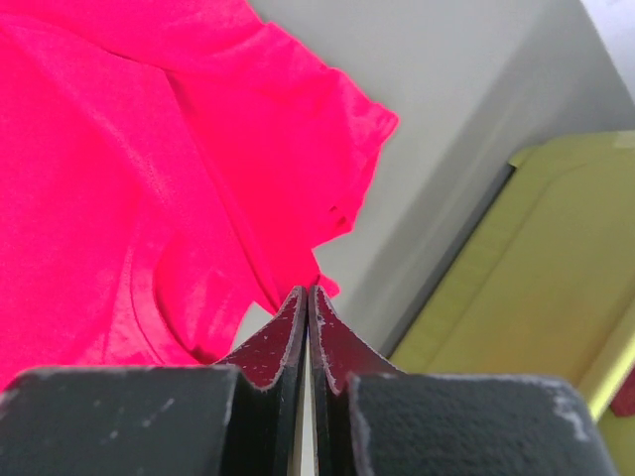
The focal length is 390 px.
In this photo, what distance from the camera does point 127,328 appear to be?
25.0 cm

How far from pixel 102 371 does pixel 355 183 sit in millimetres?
251

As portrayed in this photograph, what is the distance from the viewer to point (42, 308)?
228mm

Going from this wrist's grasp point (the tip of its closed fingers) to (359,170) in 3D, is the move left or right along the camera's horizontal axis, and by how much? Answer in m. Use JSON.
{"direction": "right", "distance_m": 0.033}

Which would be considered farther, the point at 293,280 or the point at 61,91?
the point at 293,280

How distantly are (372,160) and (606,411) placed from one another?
0.372 m

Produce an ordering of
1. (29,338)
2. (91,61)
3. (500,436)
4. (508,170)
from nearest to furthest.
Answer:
(500,436), (91,61), (29,338), (508,170)

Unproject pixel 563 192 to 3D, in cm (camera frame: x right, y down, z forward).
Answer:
(17.9, -3.5, 28.0)

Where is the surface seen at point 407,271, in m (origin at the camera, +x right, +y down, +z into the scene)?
(0.078, 0.026, 0.336)

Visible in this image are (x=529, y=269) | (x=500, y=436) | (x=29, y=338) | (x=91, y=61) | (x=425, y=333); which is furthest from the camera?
(x=425, y=333)

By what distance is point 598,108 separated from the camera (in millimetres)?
379

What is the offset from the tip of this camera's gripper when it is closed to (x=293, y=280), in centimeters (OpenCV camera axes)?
(-1.4, 0.8, 13.3)

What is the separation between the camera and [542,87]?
0.343 metres

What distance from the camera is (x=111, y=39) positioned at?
200 millimetres

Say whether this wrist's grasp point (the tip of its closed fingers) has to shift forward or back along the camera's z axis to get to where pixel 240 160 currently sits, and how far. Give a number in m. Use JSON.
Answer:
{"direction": "forward", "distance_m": 0.102}

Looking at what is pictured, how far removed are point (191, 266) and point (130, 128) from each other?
0.092 m

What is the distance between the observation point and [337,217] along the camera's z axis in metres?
0.283

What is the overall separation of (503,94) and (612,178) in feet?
0.383

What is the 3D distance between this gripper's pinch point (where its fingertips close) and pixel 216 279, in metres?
0.133

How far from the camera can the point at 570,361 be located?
21.2 cm

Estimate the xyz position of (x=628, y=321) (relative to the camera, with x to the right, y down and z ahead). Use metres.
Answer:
(0.160, 0.041, 0.198)

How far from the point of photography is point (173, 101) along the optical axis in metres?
0.220

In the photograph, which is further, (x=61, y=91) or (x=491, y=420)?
(x=61, y=91)

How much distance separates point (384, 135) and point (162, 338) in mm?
204

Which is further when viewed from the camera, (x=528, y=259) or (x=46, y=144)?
(x=528, y=259)

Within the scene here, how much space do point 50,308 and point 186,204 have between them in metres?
0.102

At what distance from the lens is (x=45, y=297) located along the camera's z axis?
22.7cm
